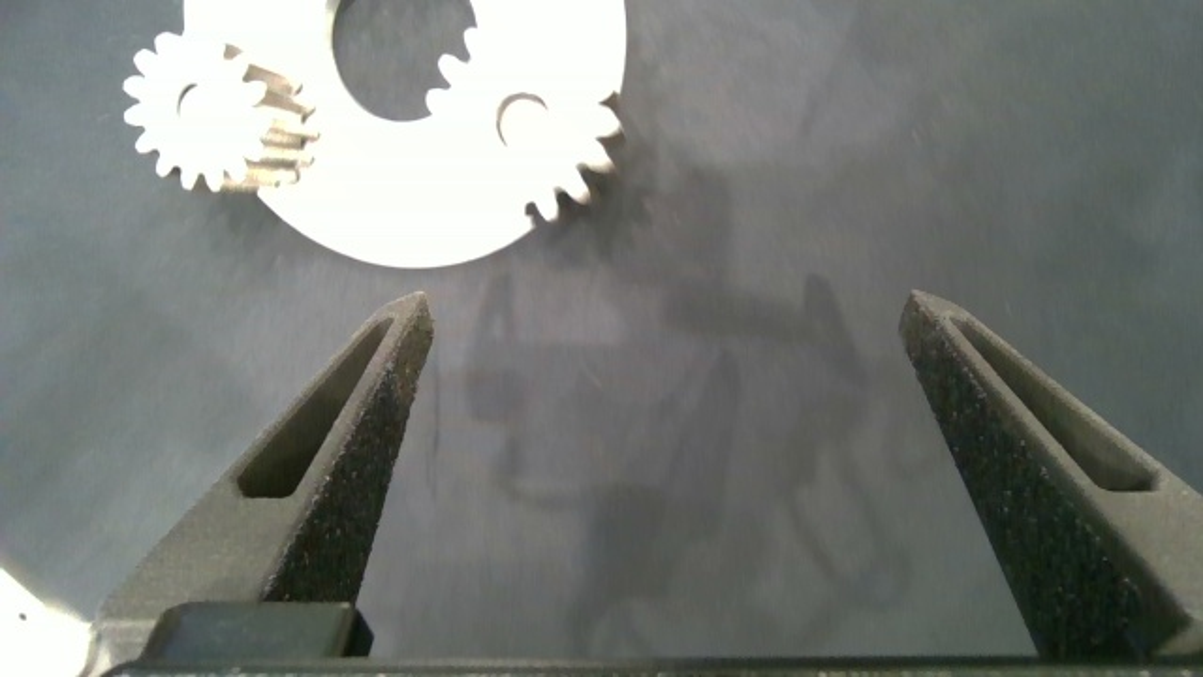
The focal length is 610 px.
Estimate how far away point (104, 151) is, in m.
0.210
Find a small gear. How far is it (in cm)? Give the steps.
Position in the image: (218, 113)
Endpoints: (206, 182), (232, 48)
Apparent size = √((232 - 206)² + (182 - 48)²) = 136 px
Physical size ≈ 3.8 cm
Distance from the camera = focal length · physical size / apparent size = 610 · 3.8 / 136 = 17.0 cm
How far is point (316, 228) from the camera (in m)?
0.199
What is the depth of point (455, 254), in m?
0.199
